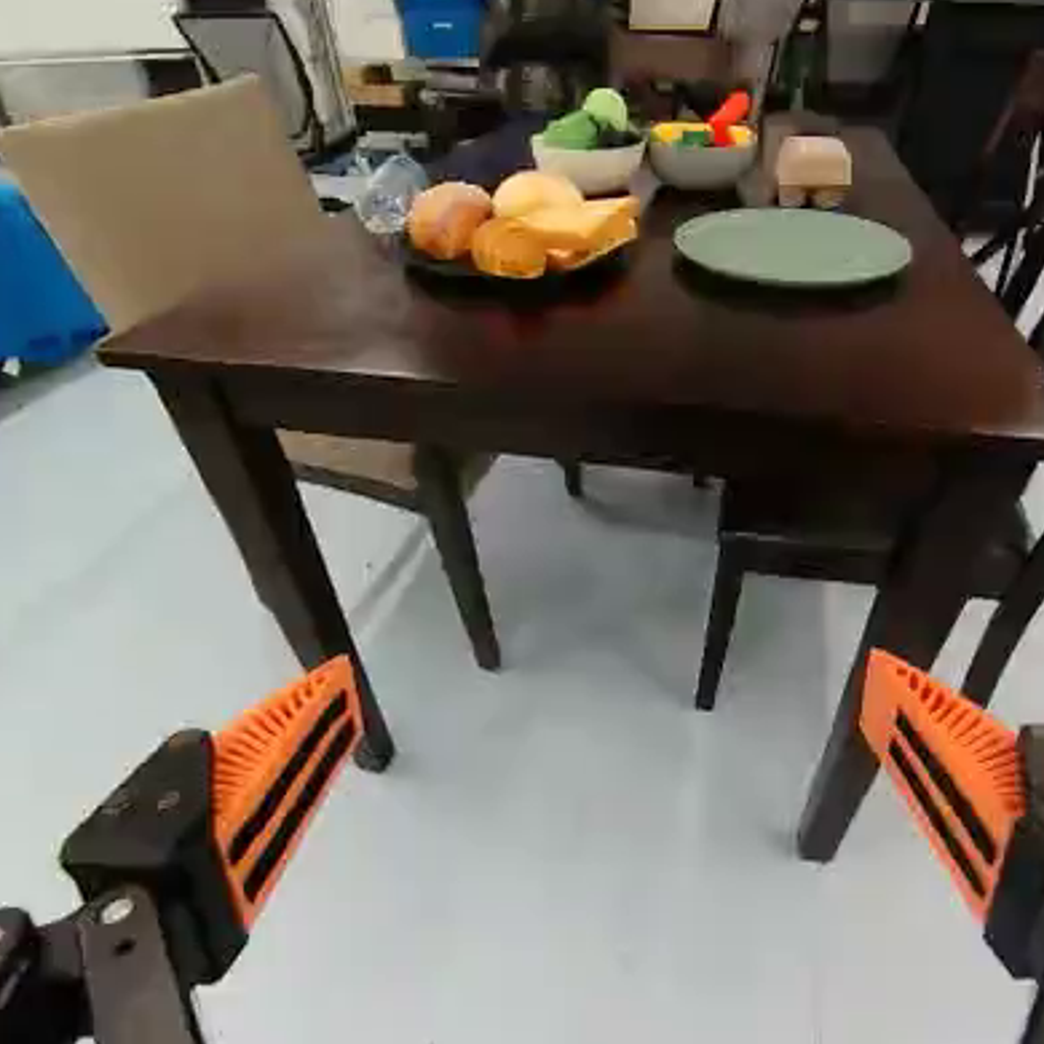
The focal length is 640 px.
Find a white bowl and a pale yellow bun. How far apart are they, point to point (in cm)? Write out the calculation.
White bowl: at (600, 172), depth: about 86.7 cm
Pale yellow bun: at (445, 215), depth: about 67.2 cm
Difference across the image: about 22.1 cm
Depth difference = 86.7 - 67.2 = 19.5 cm
Distance = sqrt(difference across the image^2 + depth difference^2) = sqrt(22.1^2 + 19.5^2) = 29.5 cm
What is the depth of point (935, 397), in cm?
45.8
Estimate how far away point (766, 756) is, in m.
0.97
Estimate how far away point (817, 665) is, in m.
1.10
